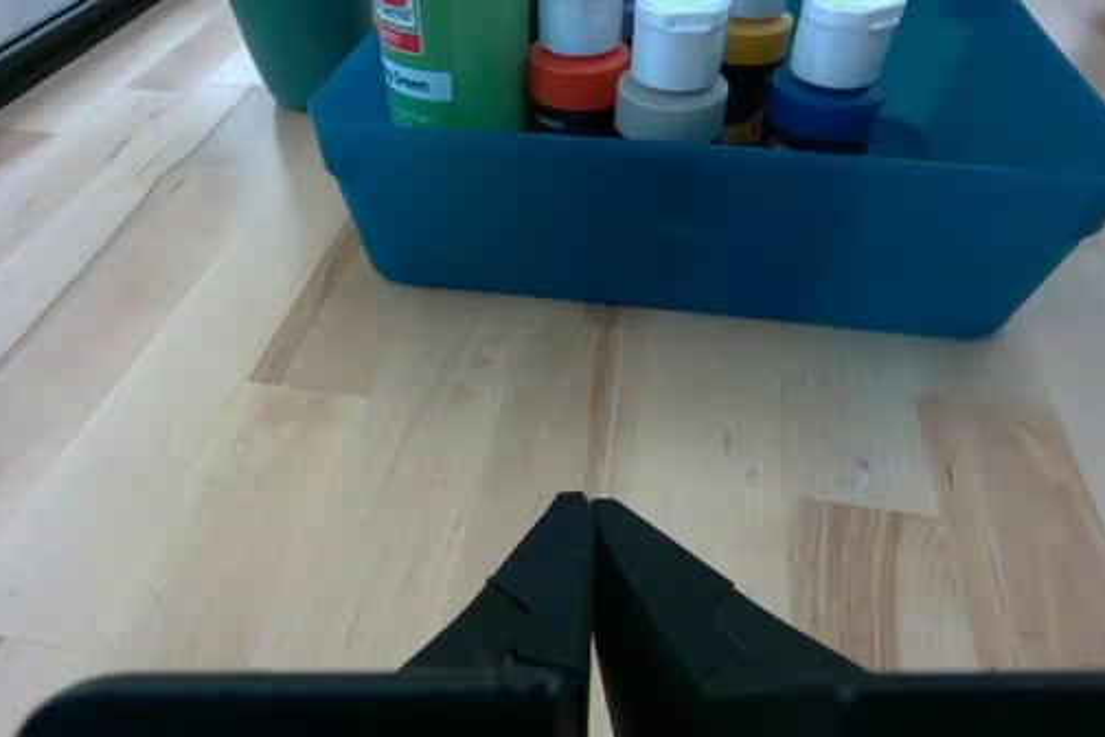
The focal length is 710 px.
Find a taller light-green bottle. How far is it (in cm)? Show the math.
Pixel: (452, 40)
Opposite edges: (384, 65), (525, 65)
Span in the image = 525 - 384 = 141 px
True span ≈ 4.5 cm
Distance = focal length · true span / span in the image = 710 · 4.5 / 141 = 22.7 cm
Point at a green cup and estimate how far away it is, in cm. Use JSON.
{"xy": [305, 33], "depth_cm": 35.1}
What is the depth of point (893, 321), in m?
0.25
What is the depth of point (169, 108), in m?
0.38
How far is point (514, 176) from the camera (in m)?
0.22
